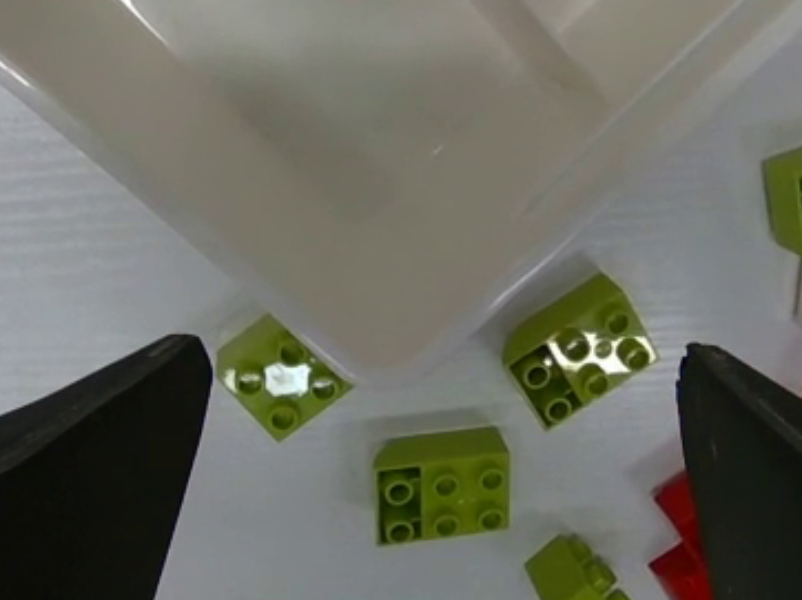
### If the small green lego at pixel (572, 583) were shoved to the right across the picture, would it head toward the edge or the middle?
The edge

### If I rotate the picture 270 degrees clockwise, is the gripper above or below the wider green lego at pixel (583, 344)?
Below

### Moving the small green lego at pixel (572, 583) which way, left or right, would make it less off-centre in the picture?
Left

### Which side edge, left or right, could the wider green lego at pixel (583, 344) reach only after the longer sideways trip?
Left

